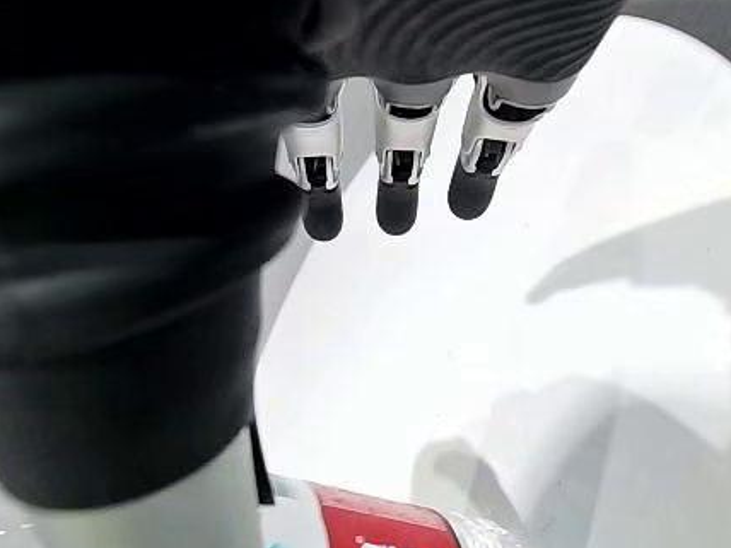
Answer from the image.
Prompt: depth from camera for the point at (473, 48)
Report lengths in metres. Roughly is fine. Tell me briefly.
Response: The point at (473, 48) appears at a camera distance of 0.07 m.

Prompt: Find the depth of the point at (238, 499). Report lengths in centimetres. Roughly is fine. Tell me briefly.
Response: The z-distance from the camera to the point at (238, 499) is 8 cm.

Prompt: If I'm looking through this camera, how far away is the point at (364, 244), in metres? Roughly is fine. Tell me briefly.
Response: The distance between the lens and the point at (364, 244) is 0.46 m.

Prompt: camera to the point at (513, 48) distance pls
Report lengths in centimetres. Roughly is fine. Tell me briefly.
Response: Looking through the camera, the point at (513, 48) is about 7 cm away.

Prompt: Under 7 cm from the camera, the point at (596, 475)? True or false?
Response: false

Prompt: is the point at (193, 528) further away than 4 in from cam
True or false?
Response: false

